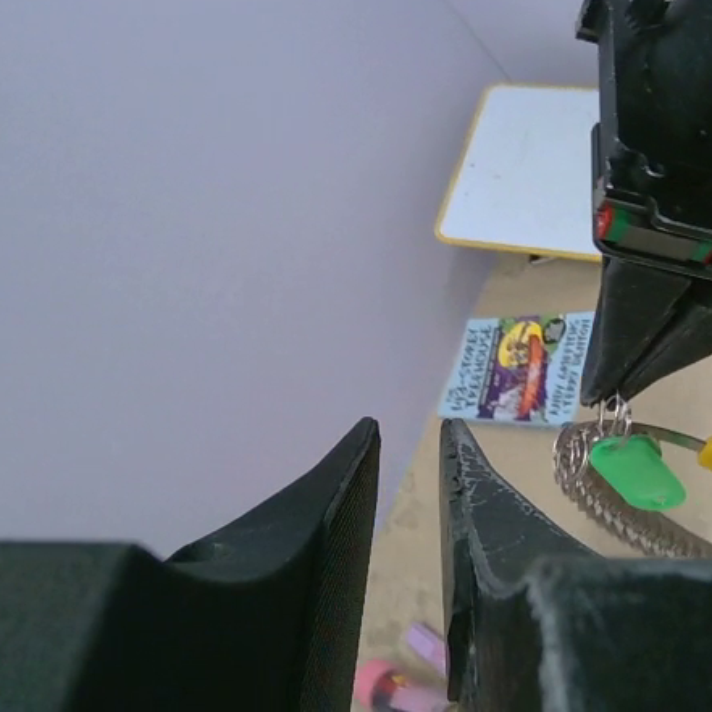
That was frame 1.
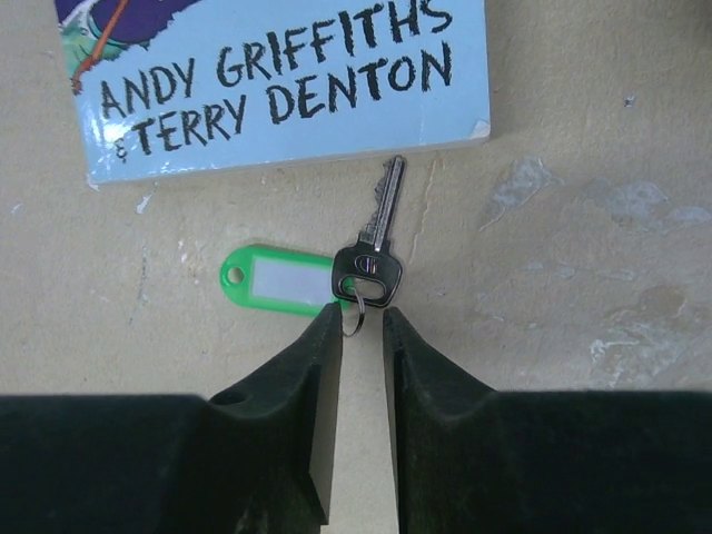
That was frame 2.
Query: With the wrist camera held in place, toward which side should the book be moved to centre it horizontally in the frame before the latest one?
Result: left
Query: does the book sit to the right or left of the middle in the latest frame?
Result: left
